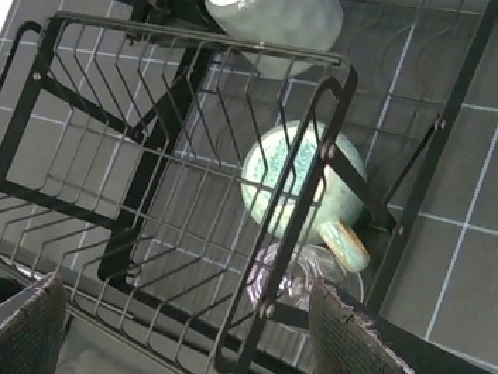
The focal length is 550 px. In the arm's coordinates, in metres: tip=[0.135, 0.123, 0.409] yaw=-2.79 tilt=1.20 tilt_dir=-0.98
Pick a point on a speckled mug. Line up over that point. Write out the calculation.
Speckled mug: pixel (329, 222)
Where the gripper would land: (423, 343)
Offset right in the picture ≈ -0.049 m
Offset up in the picture ≈ 0.093 m
Picture right, in the arm's axes = (cos(yaw), sin(yaw)) = (cos(-2.79), sin(-2.79)) = (-0.939, -0.344)
Picture up, in the arm's axes = (-sin(yaw), cos(yaw)) = (0.344, -0.939)
Move = offset right × picture right + offset up × picture up = -0.049 × (-0.939, -0.344) + 0.093 × (0.344, -0.939) = (0.078, -0.070) m
Goal = tip + move = (0.135, 0.123) + (0.078, -0.070) = (0.213, 0.053) m
Distance to move = √(0.078² + (-0.070)²) = 0.105 m
Lined up before moving (within 0.02 m)? 0.105 ≥ 0.02, so no
